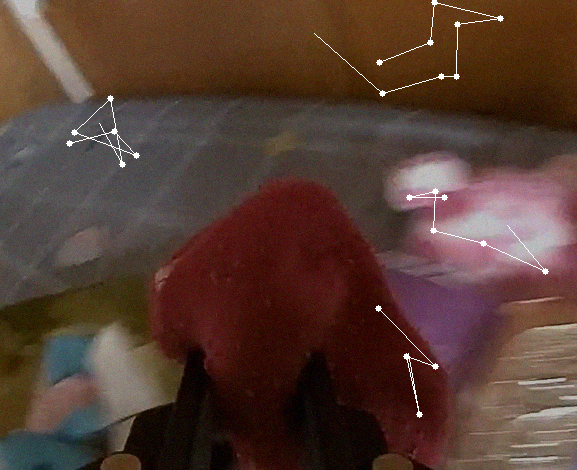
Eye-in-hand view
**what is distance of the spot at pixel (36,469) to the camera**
26.1 centimeters

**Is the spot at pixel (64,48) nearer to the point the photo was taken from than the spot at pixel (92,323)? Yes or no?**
no

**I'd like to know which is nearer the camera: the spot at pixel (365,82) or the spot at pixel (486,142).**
the spot at pixel (486,142)

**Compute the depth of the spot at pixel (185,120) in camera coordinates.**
58.3 centimeters

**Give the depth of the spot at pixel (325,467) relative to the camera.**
7.9 centimeters

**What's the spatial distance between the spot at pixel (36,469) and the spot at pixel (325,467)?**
25.9 centimeters

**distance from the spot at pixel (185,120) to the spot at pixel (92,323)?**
28.1 centimeters

